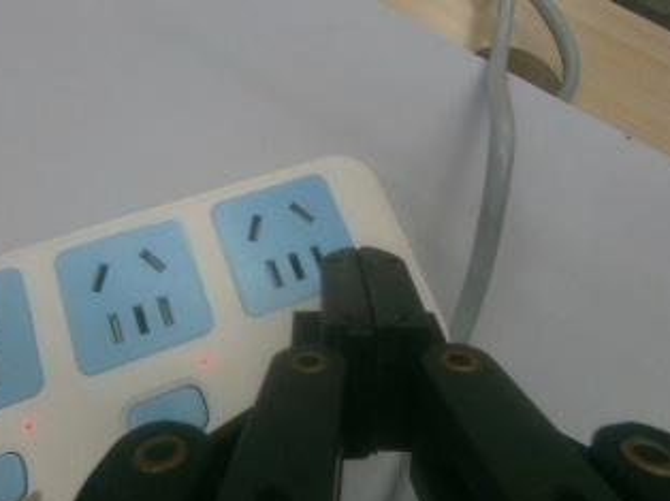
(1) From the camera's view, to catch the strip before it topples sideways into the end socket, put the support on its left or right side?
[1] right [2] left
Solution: 1
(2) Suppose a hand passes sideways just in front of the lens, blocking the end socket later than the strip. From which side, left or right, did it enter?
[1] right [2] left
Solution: 2
